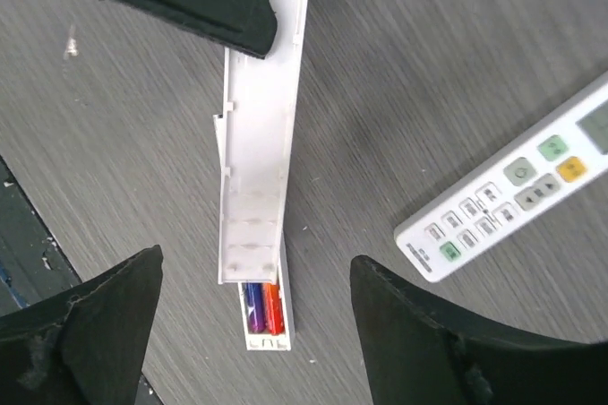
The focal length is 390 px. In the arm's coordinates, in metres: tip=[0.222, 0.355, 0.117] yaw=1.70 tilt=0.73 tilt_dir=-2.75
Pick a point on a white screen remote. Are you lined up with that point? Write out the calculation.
White screen remote: at (582, 139)
Spot straight below the gripper: (272, 239)
Gap right in the image ≈ 0.145 m
Gap up in the image ≈ 0.048 m
Image right, in the arm's axes = (cos(yaw), sin(yaw)) = (cos(1.70), sin(1.70)) = (-0.129, 0.992)
Image up, in the arm's axes = (-sin(yaw), cos(yaw)) = (-0.992, -0.129)
Move = gap right × image right + gap up × image up = 0.145 × (-0.129, 0.992) + 0.048 × (-0.992, -0.129) = (-0.066, 0.138) m
New position = tip + move = (0.222, 0.355) + (-0.066, 0.138) = (0.156, 0.493) m
Length of the move = √((-0.066)² + 0.138²) = 0.153 m
Lined up (within 0.02 m)? 0.153 ≥ 0.02, so no
